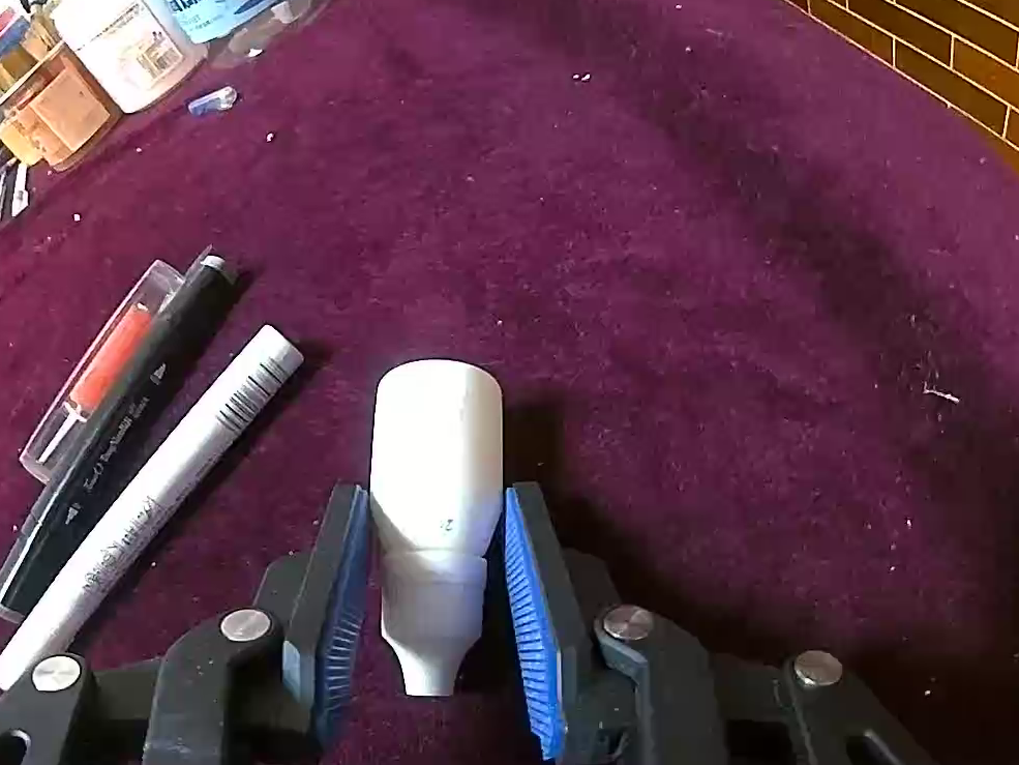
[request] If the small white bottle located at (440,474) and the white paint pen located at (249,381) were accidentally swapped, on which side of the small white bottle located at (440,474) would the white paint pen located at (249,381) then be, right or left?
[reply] right
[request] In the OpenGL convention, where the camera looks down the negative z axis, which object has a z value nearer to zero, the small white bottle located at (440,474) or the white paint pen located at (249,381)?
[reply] the small white bottle
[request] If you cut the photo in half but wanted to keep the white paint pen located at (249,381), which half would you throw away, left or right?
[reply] right
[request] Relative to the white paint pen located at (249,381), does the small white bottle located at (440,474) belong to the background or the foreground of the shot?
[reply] the foreground
